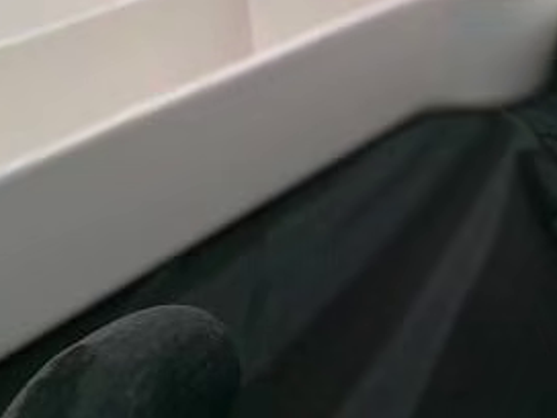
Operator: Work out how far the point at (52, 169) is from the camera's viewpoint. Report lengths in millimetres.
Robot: Around 145 mm.
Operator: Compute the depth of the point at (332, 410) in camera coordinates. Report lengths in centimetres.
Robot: Around 14.5 cm.
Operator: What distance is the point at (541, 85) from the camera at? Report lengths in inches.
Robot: Around 9.7 in.
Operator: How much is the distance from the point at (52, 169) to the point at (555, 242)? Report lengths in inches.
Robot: Around 4.3 in.
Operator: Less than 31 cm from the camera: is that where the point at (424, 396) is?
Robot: Yep.
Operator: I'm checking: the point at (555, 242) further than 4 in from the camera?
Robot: Yep.
